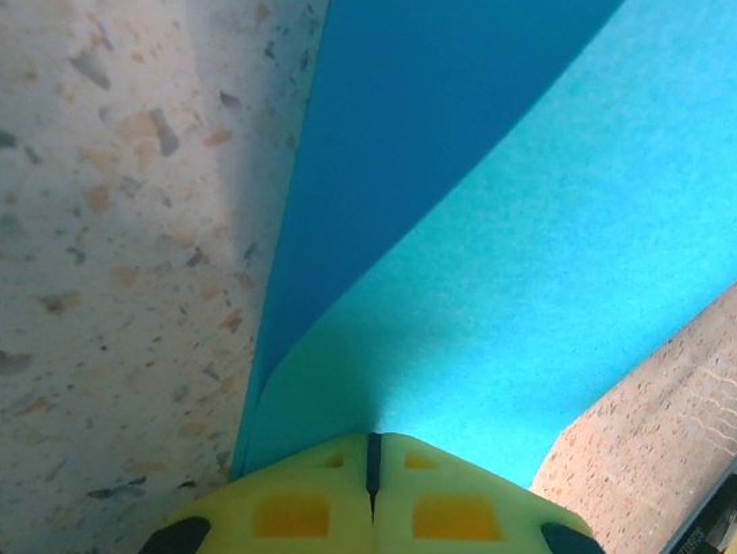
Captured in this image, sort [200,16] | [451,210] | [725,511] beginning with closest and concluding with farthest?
[200,16] < [451,210] < [725,511]

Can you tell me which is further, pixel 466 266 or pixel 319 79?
pixel 466 266

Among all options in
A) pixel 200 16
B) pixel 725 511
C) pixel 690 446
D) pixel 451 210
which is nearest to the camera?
pixel 200 16

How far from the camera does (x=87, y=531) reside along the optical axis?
0.06m

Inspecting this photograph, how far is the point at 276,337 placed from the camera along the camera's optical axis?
0.07 metres

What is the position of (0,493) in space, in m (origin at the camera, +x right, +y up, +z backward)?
(-0.039, -0.023, -0.056)

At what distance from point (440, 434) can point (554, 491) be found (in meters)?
0.08

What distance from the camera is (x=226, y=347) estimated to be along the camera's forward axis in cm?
6.8

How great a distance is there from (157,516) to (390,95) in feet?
0.20

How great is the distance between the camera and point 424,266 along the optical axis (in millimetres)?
78

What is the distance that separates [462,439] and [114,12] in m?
0.10

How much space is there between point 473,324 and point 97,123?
65mm

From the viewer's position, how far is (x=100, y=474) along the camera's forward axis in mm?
63

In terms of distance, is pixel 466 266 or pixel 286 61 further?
pixel 466 266

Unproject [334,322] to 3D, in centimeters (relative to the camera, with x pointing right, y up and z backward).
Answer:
(-0.5, -0.6, -7.5)

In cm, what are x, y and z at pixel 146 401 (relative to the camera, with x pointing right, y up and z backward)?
(-2.7, -1.5, -6.3)

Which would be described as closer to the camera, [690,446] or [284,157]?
[284,157]

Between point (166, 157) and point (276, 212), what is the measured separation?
0.01 metres

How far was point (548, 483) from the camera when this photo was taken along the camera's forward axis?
0.526 ft

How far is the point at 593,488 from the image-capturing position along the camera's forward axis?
192 millimetres

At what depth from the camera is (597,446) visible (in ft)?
0.58

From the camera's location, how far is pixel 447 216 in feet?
0.24

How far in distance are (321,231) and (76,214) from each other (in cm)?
2.9
